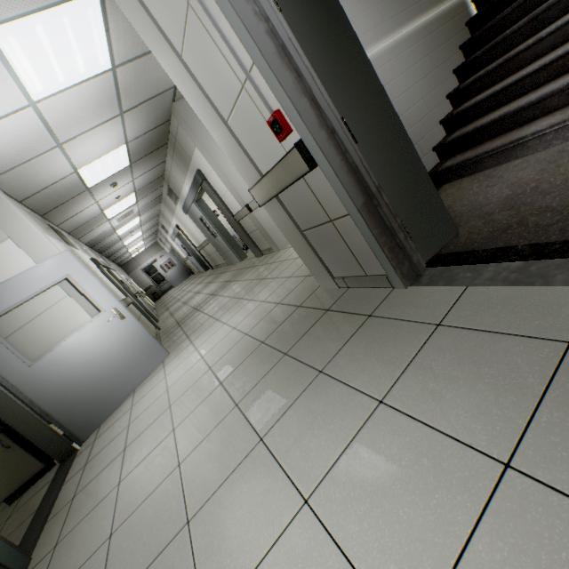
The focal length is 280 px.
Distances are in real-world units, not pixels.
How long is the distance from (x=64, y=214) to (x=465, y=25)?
7632 millimetres

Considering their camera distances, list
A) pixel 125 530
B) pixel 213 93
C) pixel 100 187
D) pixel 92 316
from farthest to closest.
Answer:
1. pixel 100 187
2. pixel 92 316
3. pixel 213 93
4. pixel 125 530

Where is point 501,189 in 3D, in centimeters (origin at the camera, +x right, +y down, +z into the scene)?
(166, -72, 217)

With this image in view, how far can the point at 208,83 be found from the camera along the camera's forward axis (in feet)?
6.49

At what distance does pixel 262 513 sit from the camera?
119 centimetres

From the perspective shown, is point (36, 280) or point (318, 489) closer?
point (318, 489)

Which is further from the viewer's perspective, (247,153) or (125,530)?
(247,153)

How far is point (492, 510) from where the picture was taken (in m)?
0.76

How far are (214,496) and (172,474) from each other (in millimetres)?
542

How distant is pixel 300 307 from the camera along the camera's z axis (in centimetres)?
277

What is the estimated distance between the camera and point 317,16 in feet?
5.20

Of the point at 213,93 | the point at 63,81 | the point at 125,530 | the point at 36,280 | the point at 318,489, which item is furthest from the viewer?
the point at 36,280

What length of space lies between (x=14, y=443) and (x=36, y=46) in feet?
13.5

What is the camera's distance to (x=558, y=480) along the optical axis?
733 millimetres

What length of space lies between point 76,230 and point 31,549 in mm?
7362

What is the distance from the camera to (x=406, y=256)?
73.6 inches

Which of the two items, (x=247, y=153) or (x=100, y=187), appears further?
(x=100, y=187)

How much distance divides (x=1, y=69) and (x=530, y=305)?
4.35 meters

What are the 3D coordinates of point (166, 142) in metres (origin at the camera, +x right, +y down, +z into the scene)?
(-2.66, -3.20, 6.42)

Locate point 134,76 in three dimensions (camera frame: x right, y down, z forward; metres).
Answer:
(-2.01, -2.79, 3.81)

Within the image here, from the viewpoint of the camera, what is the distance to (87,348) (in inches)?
146

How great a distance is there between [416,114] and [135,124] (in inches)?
175

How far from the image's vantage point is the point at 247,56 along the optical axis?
1.57 metres
